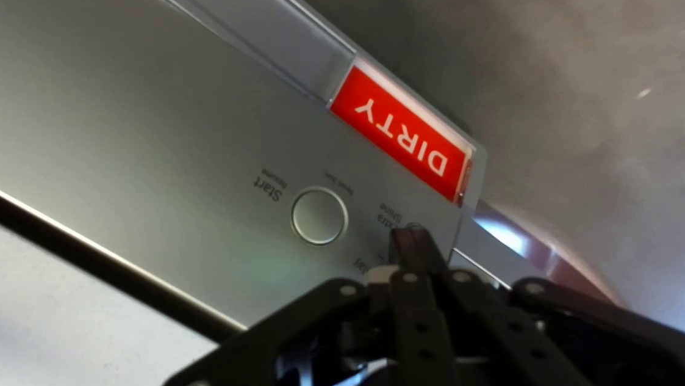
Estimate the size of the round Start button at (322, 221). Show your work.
Physical span: about 2.2 cm
Endpoints: (303, 191), (334, 240)
Span in the image = sqrt((334 - 303)^2 + (240 - 191)^2) = 58 px
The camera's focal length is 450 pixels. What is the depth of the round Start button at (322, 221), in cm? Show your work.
Distance from the camera = focal length * physical span / span in the image = 450 * 2.2 / 58 = 17.1 cm
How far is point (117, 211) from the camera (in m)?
0.141
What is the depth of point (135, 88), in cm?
15.4
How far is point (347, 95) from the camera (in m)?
0.205
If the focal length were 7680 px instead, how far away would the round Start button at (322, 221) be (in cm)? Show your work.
Distance from the camera = focal length * physical span / span in the image = 7680 * 2.2 / 58 = 291.3 cm
